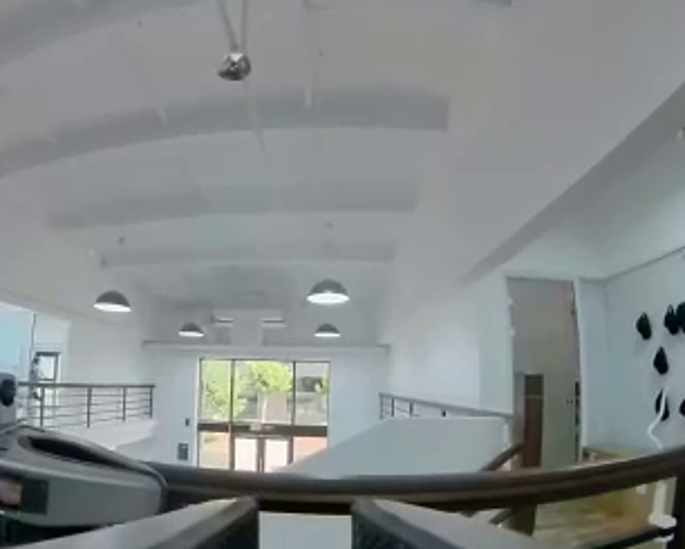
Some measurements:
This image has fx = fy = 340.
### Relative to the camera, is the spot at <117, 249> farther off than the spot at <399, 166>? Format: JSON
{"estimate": true}

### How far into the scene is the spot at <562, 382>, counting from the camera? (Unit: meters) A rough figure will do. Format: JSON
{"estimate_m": 3.2}

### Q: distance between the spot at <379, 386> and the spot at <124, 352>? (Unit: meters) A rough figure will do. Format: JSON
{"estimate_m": 4.4}

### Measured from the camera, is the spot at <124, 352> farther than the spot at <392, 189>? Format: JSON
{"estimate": true}

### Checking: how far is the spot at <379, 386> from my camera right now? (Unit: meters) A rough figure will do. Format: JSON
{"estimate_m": 5.3}

